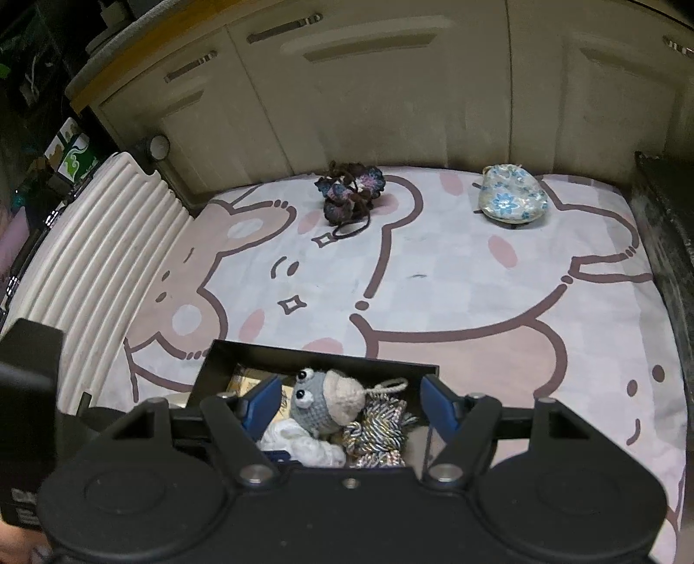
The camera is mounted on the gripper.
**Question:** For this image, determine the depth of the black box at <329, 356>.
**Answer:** ~9.2 inches.

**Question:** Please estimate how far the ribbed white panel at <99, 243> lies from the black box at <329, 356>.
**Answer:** ~16.3 inches.

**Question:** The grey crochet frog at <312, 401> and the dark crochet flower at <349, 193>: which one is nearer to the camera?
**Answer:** The grey crochet frog.

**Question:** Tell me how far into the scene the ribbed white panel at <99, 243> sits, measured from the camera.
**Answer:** ~14.7 inches.

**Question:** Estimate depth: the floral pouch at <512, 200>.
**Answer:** ~13.2 inches.

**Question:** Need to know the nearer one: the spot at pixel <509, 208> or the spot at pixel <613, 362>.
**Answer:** The spot at pixel <613, 362>.

